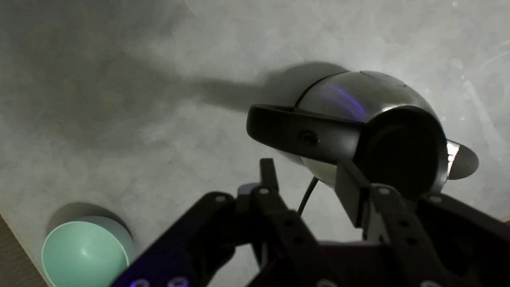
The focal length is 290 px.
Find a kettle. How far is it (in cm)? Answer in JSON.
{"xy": [360, 118], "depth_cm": 27.0}
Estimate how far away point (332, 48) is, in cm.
46.1
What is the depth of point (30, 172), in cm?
53.1
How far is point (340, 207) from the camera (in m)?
0.513
